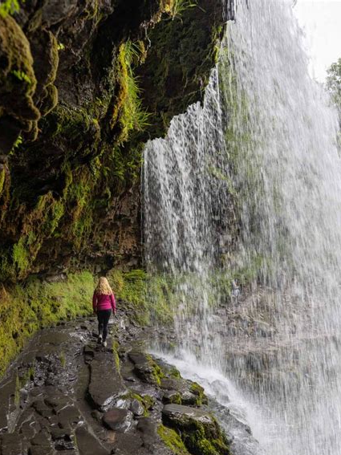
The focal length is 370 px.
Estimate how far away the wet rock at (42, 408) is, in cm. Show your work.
Opposite edges: (34, 401), (50, 416)
Actual size ≈ 32.8 cm
Size in pixels = sqrt((50 - 34)^2 + (416 - 401)^2) = 22 px
Depth = focal length * actual size / size in pixels = 370 * 32.8 / 22 = 551.6 cm
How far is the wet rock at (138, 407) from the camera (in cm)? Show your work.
Opposite edges: (135, 398), (135, 416)
Actual size ≈ 29.0 cm
Size in pixels = 416 - 398 = 18 px
Depth = focal length * actual size / size in pixels = 370 * 29.0 / 18 = 596.1 cm
